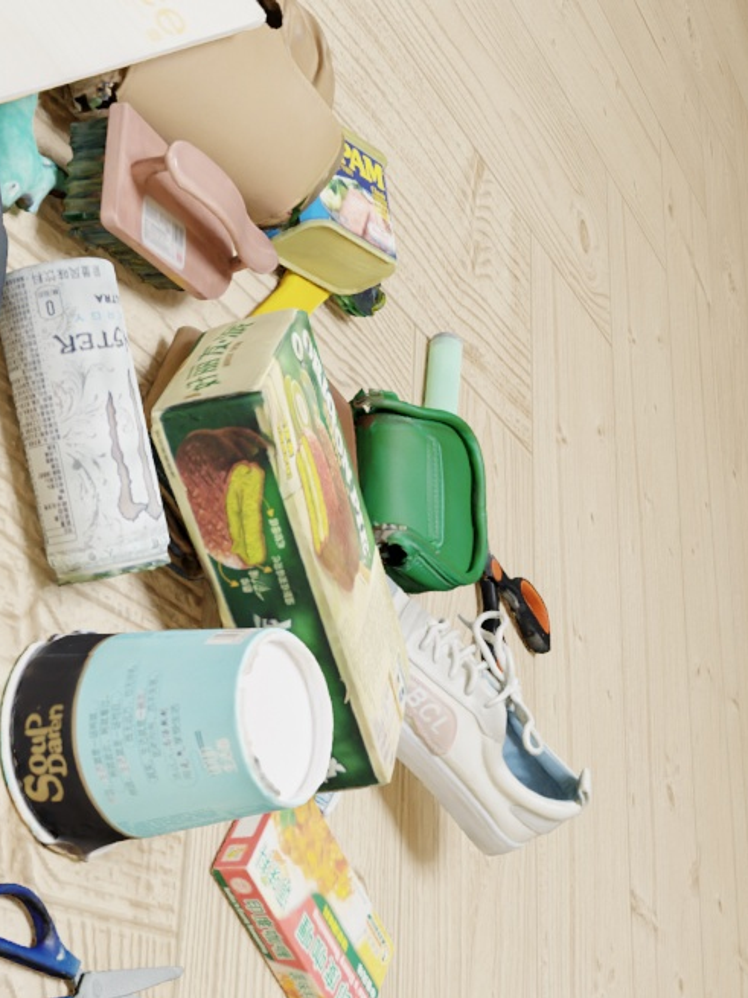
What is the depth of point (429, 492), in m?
0.923
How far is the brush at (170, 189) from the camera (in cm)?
73.0
